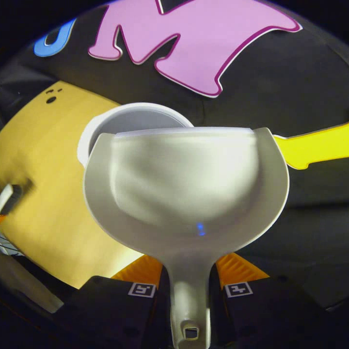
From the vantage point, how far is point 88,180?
147mm

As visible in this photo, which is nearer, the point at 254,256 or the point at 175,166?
the point at 175,166

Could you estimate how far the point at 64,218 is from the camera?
383 mm

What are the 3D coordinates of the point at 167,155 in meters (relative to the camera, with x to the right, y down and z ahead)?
(-0.008, -0.024, 0.177)

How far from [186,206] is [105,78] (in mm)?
506

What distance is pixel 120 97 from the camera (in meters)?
0.47

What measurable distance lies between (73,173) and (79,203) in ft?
0.37

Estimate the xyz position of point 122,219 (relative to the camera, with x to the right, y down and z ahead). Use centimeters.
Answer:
(-5.5, 5.2, 15.0)

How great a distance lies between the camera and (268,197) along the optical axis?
13.5 centimetres

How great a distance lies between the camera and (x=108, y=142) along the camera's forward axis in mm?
180

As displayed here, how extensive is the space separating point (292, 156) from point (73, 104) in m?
0.83

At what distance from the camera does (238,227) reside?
0.14m

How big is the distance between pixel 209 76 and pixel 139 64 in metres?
0.17

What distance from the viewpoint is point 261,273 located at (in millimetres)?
73

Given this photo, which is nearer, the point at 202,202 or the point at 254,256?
the point at 202,202

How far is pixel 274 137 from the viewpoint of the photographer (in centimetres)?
28.3

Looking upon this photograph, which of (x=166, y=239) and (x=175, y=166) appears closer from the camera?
(x=166, y=239)
